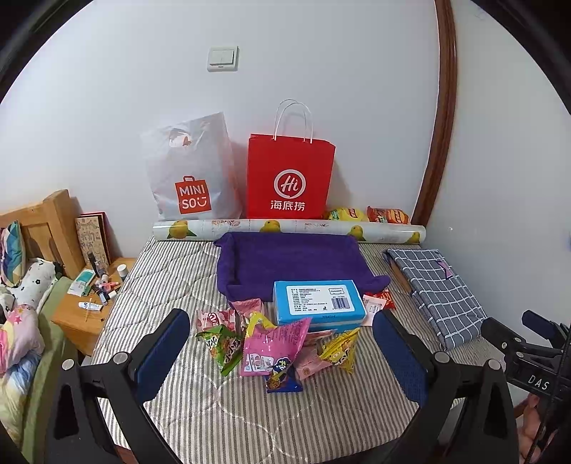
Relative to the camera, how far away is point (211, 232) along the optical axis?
1.815 feet

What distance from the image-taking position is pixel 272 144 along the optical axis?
500 mm

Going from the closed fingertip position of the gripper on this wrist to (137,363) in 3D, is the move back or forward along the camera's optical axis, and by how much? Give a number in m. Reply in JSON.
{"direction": "back", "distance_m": 0.074}

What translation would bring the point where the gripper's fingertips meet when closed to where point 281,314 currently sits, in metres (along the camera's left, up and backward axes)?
(0.001, -0.070, -0.208)

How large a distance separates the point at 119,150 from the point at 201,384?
0.726 meters

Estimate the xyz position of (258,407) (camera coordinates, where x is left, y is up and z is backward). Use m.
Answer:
(0.033, -0.228, -0.253)

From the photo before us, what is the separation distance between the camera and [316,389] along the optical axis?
284 mm

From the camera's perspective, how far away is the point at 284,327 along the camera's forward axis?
0.289 m

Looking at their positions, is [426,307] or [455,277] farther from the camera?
[455,277]

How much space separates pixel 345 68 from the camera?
1.591 ft

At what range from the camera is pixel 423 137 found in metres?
0.627

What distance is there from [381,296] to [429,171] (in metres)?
0.610

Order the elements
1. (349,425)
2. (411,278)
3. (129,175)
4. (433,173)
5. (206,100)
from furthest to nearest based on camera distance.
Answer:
(433,173), (129,175), (206,100), (411,278), (349,425)

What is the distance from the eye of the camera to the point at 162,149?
44.0 centimetres

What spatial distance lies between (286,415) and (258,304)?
184 mm

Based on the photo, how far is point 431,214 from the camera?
742 millimetres

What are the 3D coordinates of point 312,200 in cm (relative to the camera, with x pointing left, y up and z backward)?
(-8.7, 13.5, -60.1)

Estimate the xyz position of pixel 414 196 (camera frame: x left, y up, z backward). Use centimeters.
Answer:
(-55.0, 21.5, -76.8)

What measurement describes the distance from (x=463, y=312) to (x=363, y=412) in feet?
1.226

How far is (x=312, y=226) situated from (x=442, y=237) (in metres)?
0.547

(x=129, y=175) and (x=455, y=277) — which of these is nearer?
(x=455, y=277)

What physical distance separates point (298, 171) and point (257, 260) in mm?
250

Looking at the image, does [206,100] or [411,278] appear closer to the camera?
[411,278]

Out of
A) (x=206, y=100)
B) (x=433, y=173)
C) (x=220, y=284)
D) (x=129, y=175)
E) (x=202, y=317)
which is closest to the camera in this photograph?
(x=202, y=317)

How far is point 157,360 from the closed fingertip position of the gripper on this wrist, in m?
0.080

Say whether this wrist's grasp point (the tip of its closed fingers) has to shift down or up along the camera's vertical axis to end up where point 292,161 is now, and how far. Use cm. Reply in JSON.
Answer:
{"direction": "up", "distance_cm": 25.6}

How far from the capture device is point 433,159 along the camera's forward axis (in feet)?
2.144
